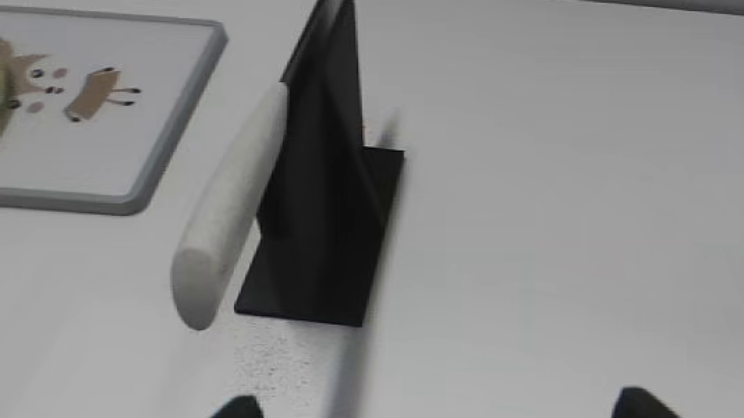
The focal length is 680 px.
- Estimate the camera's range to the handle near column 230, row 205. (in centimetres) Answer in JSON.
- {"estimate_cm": 26.7}
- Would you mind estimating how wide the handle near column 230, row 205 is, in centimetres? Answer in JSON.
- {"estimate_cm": 2.2}
